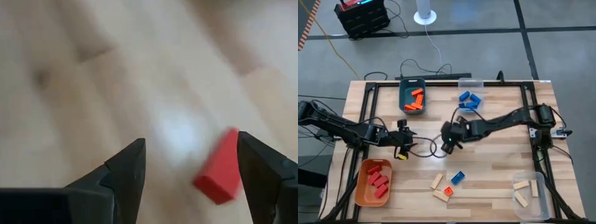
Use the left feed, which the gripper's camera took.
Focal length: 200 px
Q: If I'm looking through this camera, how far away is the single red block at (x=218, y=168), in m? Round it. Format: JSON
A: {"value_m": 0.16}
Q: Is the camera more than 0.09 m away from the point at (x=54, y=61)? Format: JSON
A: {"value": true}
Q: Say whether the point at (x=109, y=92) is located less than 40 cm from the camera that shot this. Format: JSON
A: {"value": true}
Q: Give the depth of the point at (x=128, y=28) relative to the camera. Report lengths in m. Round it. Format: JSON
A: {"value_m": 0.21}
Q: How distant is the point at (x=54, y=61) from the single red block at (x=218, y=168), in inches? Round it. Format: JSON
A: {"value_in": 7}
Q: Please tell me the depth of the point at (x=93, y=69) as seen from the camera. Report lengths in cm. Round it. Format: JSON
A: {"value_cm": 19}
